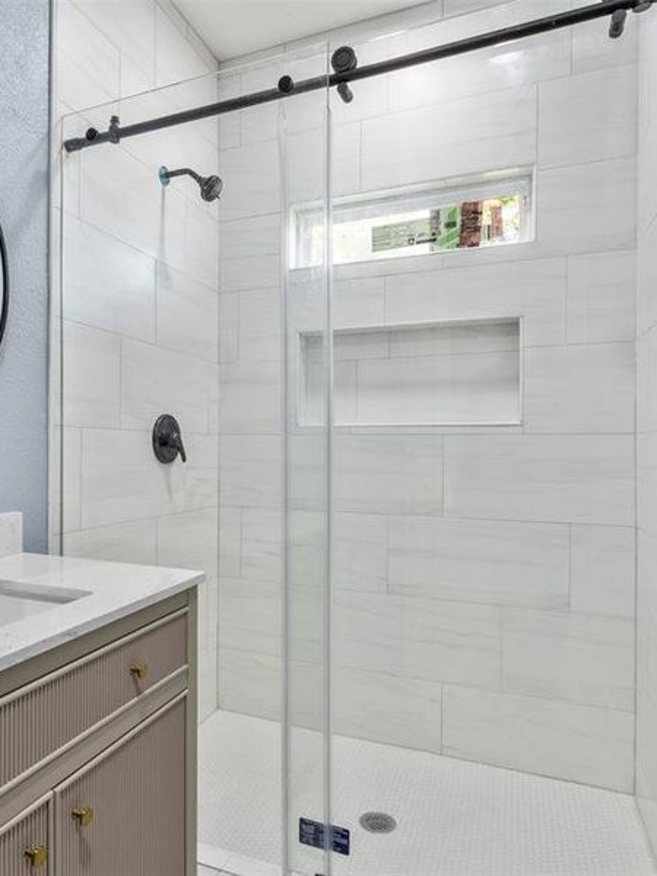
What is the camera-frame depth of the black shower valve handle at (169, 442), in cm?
197.9
